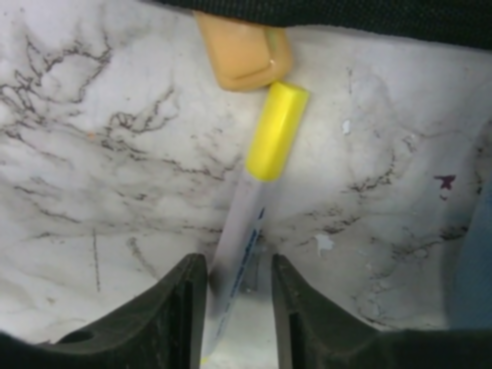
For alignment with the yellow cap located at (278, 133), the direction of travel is right.
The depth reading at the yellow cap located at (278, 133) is 12 centimeters.
